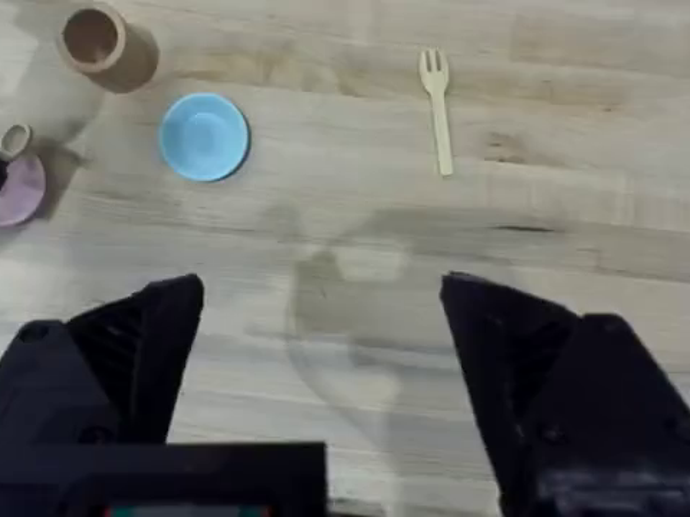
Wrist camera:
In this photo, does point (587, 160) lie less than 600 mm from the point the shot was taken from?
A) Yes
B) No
A
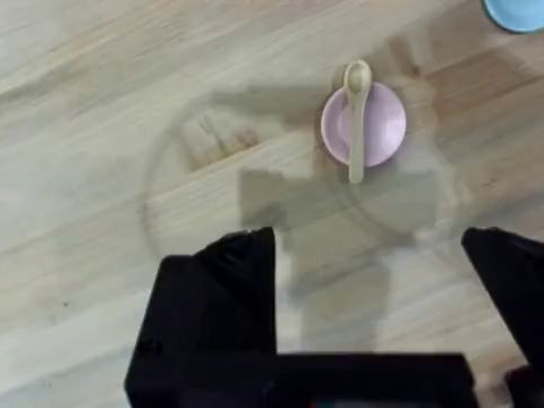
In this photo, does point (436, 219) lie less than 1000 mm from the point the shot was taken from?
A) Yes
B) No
A
